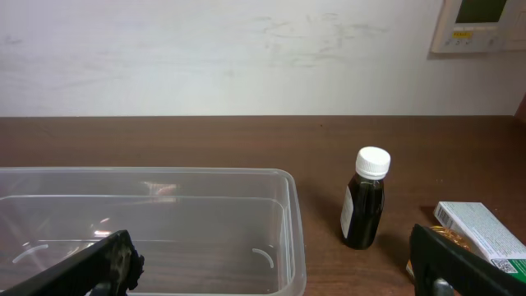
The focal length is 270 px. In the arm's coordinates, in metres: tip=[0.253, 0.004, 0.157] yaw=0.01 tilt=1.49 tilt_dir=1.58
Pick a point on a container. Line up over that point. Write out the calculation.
Container: pixel (210, 219)
Going straight down, the gripper lands: below the image
Gap right in the image ≈ -0.057 m
Gap up in the image ≈ 0.151 m
Image right, in the arm's axes = (cos(yaw), sin(yaw)) = (cos(0.01), sin(0.01)) = (1.000, 0.010)
Image up, in the arm's axes = (-sin(yaw), cos(yaw)) = (-0.010, 1.000)
Move = gap right × image right + gap up × image up = -0.057 × (1.000, 0.010) + 0.151 × (-0.010, 1.000) = (-0.059, 0.150) m
Goal = tip + move = (0.253, 0.004) + (-0.059, 0.150) = (0.194, 0.154) m
Distance to move = √((-0.059)² + 0.150²) = 0.161 m
Already lined up (within 0.02 m)? 0.161 ≥ 0.02, so no
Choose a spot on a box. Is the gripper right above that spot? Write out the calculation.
Box: pixel (466, 217)
Going straight down, the gripper lands: below the image
Gap right in the image ≈ 0.232 m
Gap up in the image ≈ 0.159 m
Image right, in the arm's axes = (cos(yaw), sin(yaw)) = (cos(0.01), sin(0.01)) = (1.000, 0.010)
Image up, in the arm's axes = (-sin(yaw), cos(yaw)) = (-0.010, 1.000)
Move = gap right × image right + gap up × image up = 0.232 × (1.000, 0.010) + 0.159 × (-0.010, 1.000) = (0.230, 0.161) m
Goal = tip + move = (0.253, 0.004) + (0.230, 0.161) = (0.483, 0.165) m
Distance to move = √(0.230² + 0.161²) = 0.281 m
Lined up (within 0.02 m)? 0.281 ≥ 0.02, so no
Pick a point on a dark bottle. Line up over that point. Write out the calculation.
Dark bottle: pixel (364, 196)
Going straight down, the gripper lands: below the image
Gap right in the image ≈ 0.101 m
Gap up in the image ≈ 0.144 m
Image right, in the arm's axes = (cos(yaw), sin(yaw)) = (cos(0.01), sin(0.01)) = (1.000, 0.010)
Image up, in the arm's axes = (-sin(yaw), cos(yaw)) = (-0.010, 1.000)
Move = gap right × image right + gap up × image up = 0.101 × (1.000, 0.010) + 0.144 × (-0.010, 1.000) = (0.100, 0.145) m
Goal = tip + move = (0.253, 0.004) + (0.100, 0.145) = (0.353, 0.149) m
Distance to move = √(0.100² + 0.145²) = 0.176 m
Already lined up (within 0.02 m)? 0.176 ≥ 0.02, so no
